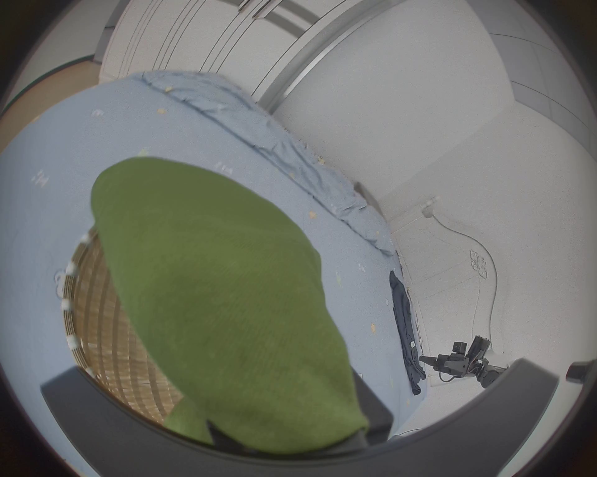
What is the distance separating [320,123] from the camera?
1.281 meters

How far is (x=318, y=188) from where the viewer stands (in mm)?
663

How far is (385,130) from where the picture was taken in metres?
1.254

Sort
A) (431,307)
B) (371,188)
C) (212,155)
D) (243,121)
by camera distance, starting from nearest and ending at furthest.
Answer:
(212,155) < (243,121) < (431,307) < (371,188)

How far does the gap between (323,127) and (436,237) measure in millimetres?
1370

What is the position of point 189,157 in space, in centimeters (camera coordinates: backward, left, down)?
(-31.6, 26.1, -19.5)

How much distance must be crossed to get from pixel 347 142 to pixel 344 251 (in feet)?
4.246

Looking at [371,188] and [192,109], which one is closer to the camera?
[192,109]

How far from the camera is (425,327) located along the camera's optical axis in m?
0.828

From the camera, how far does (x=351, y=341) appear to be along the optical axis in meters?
0.384

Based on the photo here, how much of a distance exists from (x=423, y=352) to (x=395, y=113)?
1.950m

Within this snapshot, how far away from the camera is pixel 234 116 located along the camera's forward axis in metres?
0.478

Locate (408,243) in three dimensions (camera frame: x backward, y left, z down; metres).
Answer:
(-1.225, -0.953, 0.043)

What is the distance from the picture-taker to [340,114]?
120.3cm

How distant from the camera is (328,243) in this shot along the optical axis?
547 millimetres

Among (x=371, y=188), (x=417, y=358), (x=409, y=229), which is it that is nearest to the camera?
(x=417, y=358)

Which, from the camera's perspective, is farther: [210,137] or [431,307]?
[431,307]

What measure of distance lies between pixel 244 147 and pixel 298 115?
1106 mm

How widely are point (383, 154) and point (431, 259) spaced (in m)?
1.124

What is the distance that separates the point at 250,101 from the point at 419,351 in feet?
5.483

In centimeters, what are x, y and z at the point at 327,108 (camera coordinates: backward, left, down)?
(-117.2, -26.3, -115.6)

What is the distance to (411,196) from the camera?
1453 mm

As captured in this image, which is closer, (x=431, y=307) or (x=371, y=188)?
(x=431, y=307)
